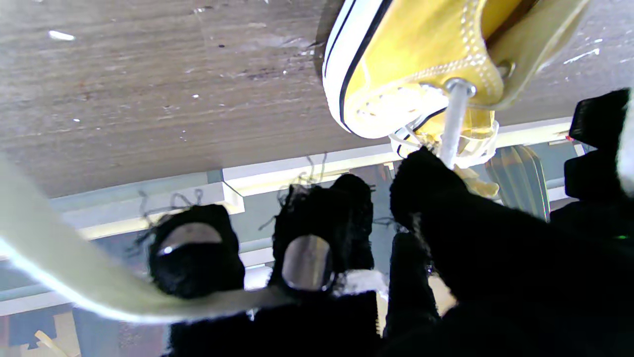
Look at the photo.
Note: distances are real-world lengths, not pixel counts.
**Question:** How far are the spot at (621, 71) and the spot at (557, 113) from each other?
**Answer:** It's about 238 mm.

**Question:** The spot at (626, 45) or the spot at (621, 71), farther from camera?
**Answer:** The spot at (621, 71) is the farther one.

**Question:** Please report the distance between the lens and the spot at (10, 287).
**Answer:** It's 448 mm away.

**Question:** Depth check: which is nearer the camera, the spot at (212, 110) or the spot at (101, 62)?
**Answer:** It looks like the spot at (101, 62) is nearer.

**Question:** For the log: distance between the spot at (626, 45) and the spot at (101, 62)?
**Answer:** Close to 420 mm.

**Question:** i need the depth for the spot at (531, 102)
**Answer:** Close to 394 mm.

